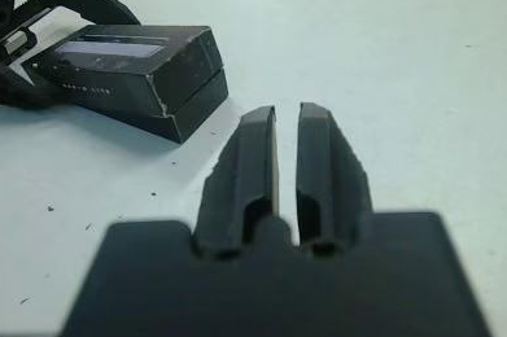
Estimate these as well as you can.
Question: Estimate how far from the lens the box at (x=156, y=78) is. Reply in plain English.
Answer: About 180 mm.

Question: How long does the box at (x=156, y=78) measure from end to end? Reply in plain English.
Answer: Probably 115 mm.

